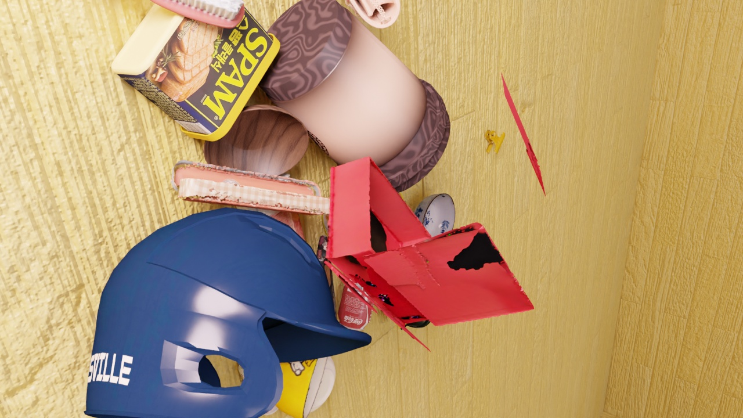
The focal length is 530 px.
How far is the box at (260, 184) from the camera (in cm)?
60.9
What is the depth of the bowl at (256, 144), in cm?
61.7
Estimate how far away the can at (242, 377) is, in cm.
74.0
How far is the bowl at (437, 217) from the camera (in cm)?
99.1
